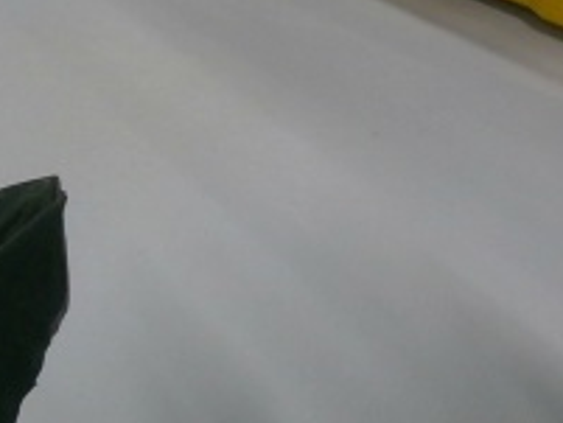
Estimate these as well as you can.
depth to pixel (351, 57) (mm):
270
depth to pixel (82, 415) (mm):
161
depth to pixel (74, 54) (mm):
278
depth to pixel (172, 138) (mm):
236
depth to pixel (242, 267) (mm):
193
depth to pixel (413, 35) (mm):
281
